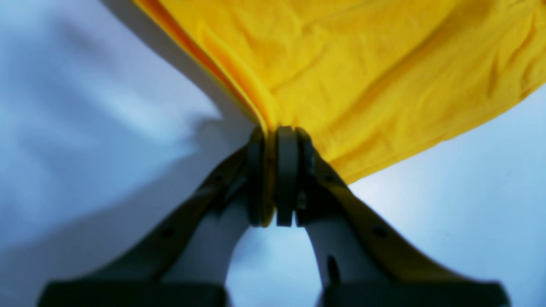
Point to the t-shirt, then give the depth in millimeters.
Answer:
[362, 63], 124 millimeters

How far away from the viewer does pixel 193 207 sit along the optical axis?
2.81 inches

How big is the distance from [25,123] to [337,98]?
6.22 inches

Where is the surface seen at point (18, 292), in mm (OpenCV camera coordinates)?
(-139, 73, 120)

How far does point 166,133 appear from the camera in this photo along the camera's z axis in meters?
0.119

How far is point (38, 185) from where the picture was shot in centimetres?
11.6

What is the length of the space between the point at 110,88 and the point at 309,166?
10.6 centimetres

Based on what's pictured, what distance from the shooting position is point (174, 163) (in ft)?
0.398

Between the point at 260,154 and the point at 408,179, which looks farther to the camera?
the point at 408,179

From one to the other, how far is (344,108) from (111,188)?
5.11 inches

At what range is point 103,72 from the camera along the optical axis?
0.114 metres

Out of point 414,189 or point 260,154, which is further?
point 414,189

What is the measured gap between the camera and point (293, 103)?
121 millimetres

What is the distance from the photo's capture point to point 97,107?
115mm

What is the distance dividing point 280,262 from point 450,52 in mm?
152

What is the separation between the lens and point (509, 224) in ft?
0.512

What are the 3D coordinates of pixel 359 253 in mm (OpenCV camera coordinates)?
(21, 25, 60)
